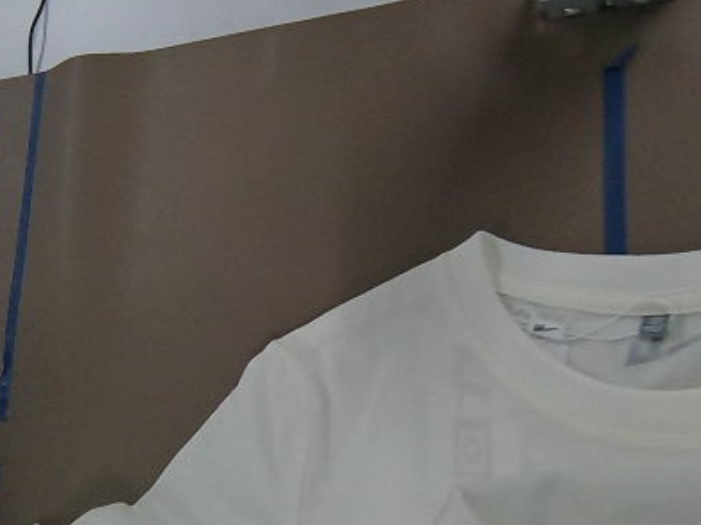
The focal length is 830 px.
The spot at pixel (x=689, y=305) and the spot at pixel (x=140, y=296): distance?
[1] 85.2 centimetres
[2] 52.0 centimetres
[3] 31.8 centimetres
3
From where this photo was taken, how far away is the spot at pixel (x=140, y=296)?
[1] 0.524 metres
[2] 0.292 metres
1
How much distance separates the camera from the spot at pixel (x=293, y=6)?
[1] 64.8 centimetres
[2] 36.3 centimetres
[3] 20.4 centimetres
1
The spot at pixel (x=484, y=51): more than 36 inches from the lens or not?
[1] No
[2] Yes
1
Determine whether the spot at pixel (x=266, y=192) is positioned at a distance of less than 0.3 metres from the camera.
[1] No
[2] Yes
1
